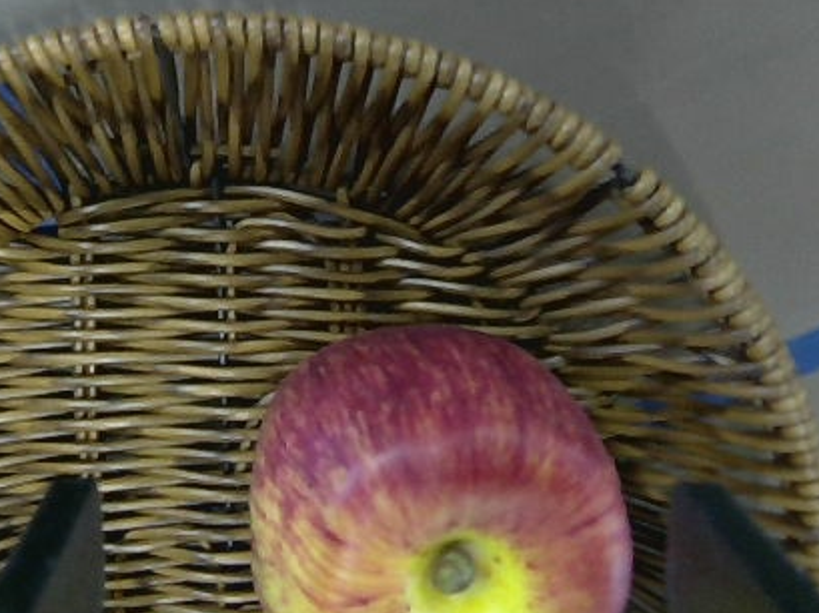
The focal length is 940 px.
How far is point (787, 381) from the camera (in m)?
0.189
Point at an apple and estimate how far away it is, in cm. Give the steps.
Position in the image: (439, 523)
Edges: (251, 503), (623, 503)
Apparent size = 623 - 251 = 372 px
Actual size ~ 7.4 cm
Distance from the camera = focal length * actual size / apparent size = 940 * 7.4 / 372 = 18.7 cm
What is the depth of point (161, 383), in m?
0.227
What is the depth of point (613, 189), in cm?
18.5
